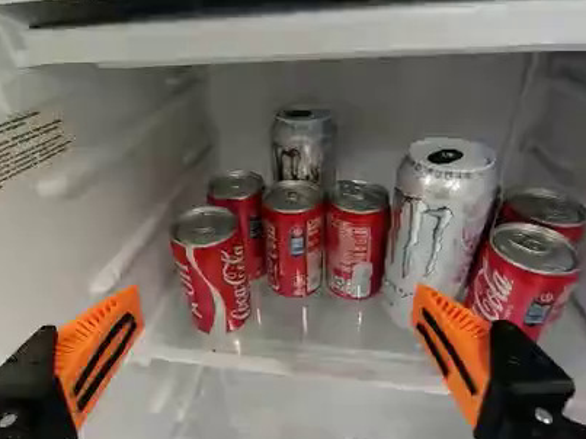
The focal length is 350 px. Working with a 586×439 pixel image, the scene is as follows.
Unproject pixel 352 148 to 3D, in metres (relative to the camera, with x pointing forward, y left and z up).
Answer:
(0.448, -0.076, 0.090)

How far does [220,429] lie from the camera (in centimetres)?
40.7

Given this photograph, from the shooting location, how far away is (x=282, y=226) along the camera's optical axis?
0.291 metres

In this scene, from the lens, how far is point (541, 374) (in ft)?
0.355

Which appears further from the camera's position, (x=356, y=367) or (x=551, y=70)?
(x=551, y=70)

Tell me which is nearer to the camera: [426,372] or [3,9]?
[3,9]

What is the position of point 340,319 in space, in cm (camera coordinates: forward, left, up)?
(31.7, -4.3, -9.1)

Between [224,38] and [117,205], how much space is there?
17.0 cm

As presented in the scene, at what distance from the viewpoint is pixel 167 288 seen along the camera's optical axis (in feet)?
1.143

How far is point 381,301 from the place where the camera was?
328mm

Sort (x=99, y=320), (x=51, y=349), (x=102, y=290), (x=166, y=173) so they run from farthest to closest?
(x=166, y=173)
(x=102, y=290)
(x=99, y=320)
(x=51, y=349)

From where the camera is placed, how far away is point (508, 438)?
0.351 ft

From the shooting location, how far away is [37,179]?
0.634ft

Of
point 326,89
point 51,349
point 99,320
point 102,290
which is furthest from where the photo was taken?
point 326,89

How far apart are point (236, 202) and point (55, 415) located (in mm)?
212

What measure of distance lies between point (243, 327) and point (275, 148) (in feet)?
0.550

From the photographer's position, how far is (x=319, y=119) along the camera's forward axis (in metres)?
0.311

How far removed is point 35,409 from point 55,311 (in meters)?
0.130

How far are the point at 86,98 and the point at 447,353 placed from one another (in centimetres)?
25.9

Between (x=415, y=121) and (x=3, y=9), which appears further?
(x=415, y=121)

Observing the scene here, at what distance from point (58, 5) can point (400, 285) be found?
0.951 feet

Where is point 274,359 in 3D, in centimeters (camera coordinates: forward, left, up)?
(28.5, 1.6, -11.6)

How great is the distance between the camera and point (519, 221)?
0.268m
